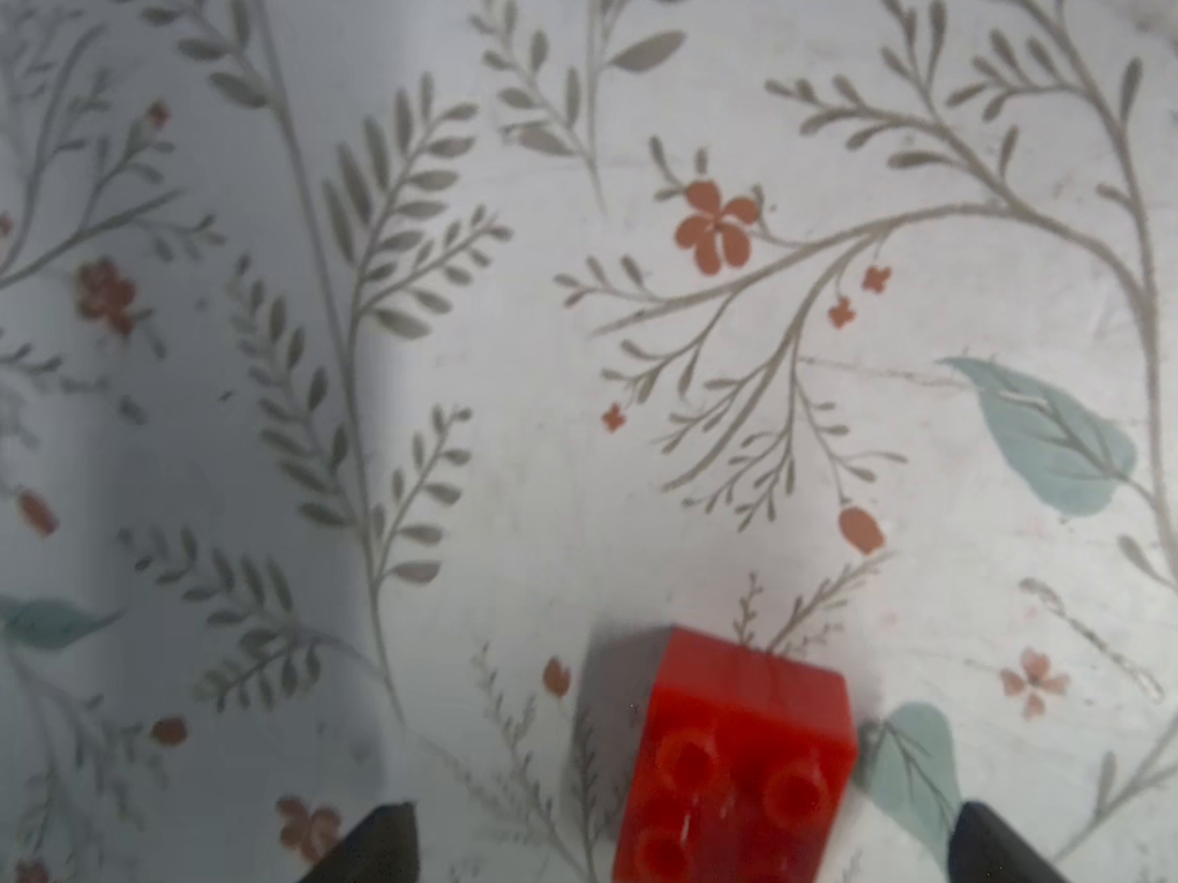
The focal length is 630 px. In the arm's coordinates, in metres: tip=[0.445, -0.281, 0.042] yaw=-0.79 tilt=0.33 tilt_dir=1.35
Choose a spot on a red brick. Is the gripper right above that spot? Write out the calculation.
Red brick: at (737, 783)
Where the gripper would land: (677, 824)
Offset right in the image ~ 0.009 m
Offset up in the image ~ 0.006 m
Image right, in the arm's axes = (cos(yaw), sin(yaw)) = (cos(-0.79), sin(-0.79)) = (0.704, -0.710)
Image up, in the arm's axes = (-sin(yaw), cos(yaw)) = (0.710, 0.704)
Move = offset right * image right + offset up * image up = 0.009 * (0.704, -0.710) + 0.006 * (0.710, 0.704) = (0.011, -0.002) m
New position = tip + move = (0.445, -0.281) + (0.011, -0.002) = (0.456, -0.283) m
Length of the move = sqrt(0.011**2 + (-0.002)**2) = 0.011 m
Lined up (within 0.02 m)? 0.011 < 0.02, so yes
